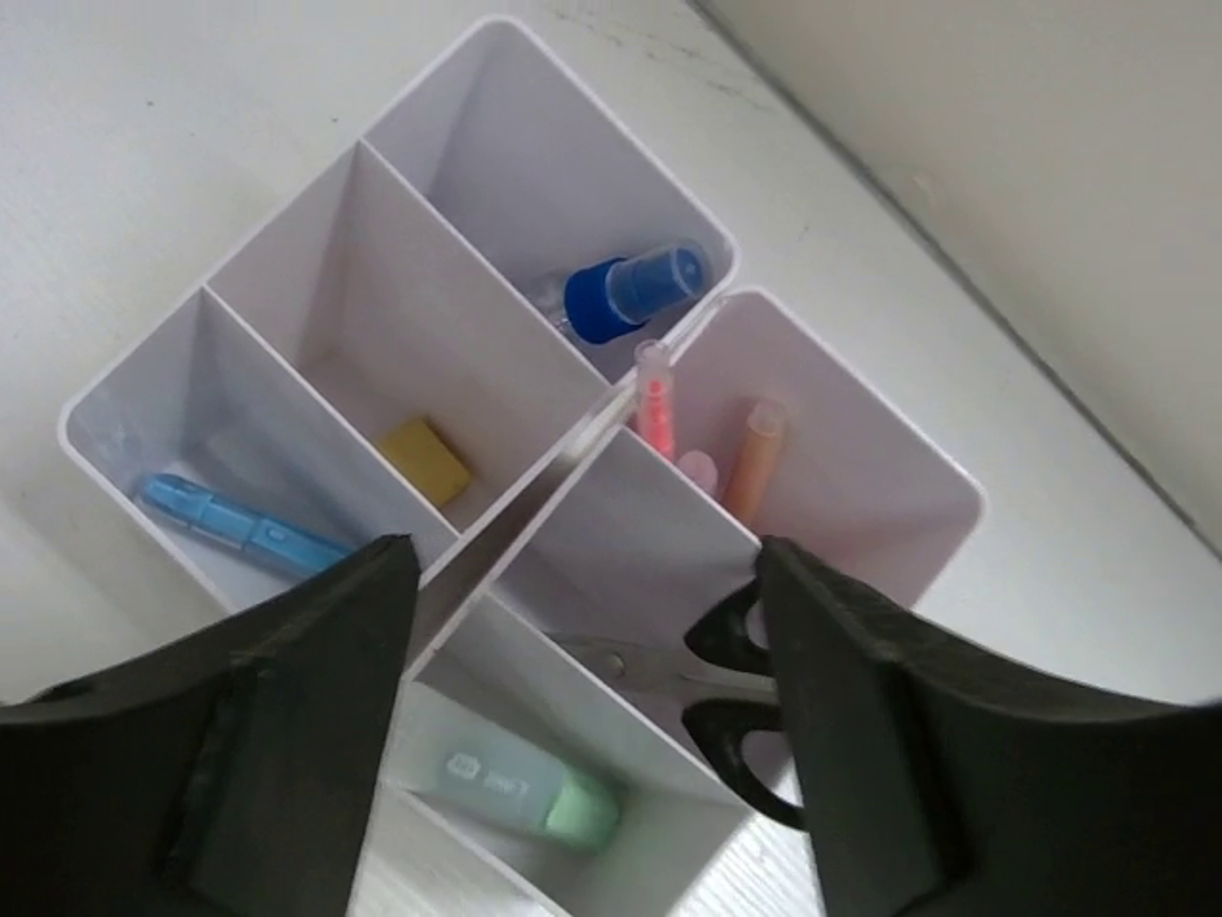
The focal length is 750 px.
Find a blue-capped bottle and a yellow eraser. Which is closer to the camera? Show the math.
Blue-capped bottle: at (600, 304), depth ≈ 21.7 cm
Yellow eraser: at (409, 447), depth ≈ 27.3 cm
Comparison: 21.7 < 27.3
Closer to the camera: blue-capped bottle
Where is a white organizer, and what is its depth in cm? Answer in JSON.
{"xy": [367, 310], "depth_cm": 24.8}
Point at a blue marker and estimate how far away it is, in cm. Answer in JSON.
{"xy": [273, 543], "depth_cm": 23.6}
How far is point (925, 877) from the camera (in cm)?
7.5
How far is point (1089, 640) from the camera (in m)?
0.393
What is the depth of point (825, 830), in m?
0.108
